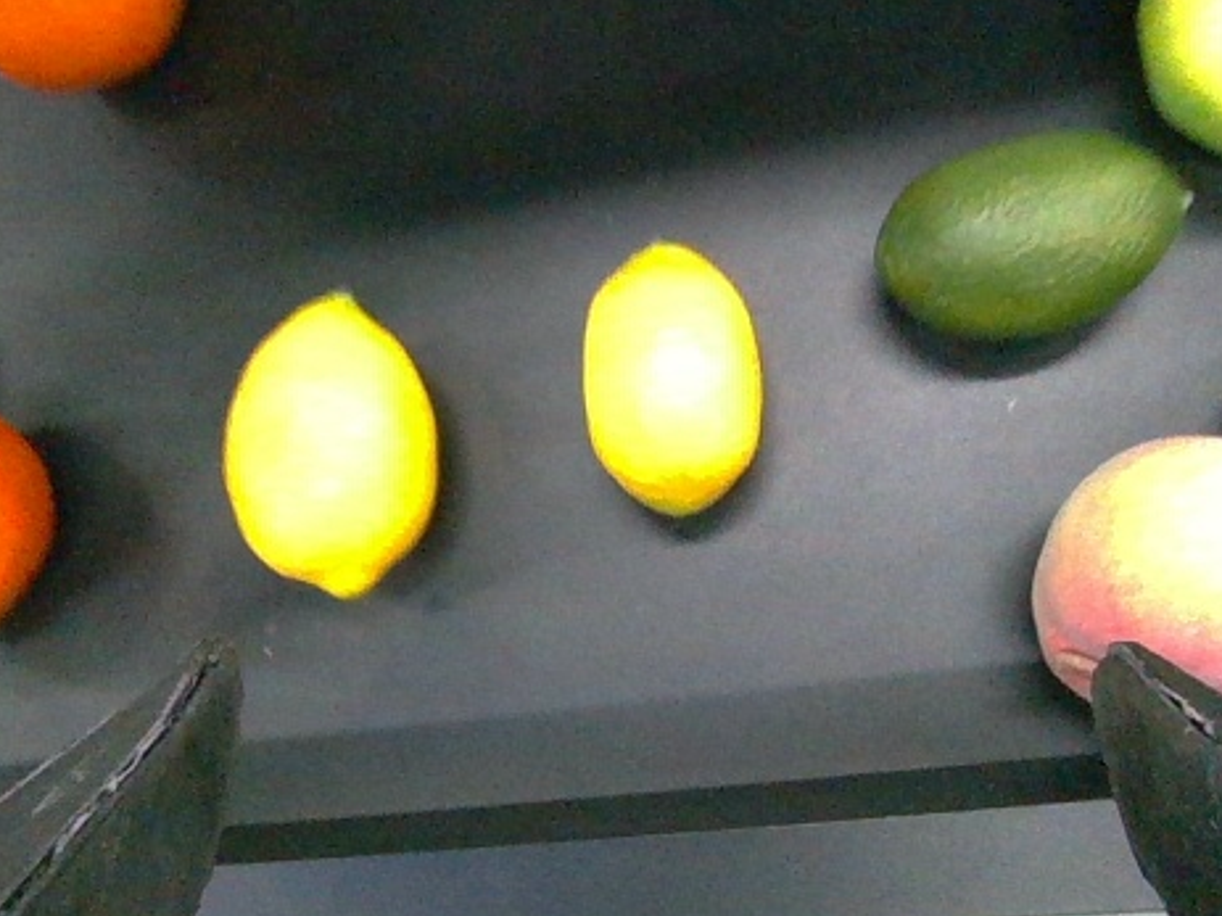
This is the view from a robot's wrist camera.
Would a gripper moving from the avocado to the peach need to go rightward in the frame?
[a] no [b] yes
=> b
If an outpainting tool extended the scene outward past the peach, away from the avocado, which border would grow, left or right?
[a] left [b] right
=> b
